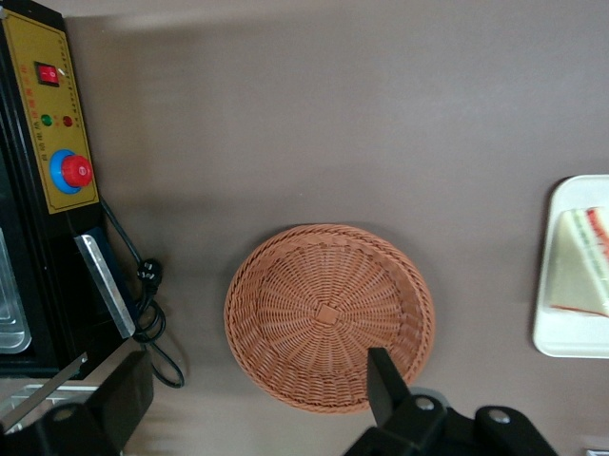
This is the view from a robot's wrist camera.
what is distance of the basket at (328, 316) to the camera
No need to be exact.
about 55cm
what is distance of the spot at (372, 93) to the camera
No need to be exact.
about 49cm
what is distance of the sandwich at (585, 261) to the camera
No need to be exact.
about 51cm
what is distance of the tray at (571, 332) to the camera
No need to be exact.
about 53cm
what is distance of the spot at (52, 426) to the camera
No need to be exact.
about 9cm
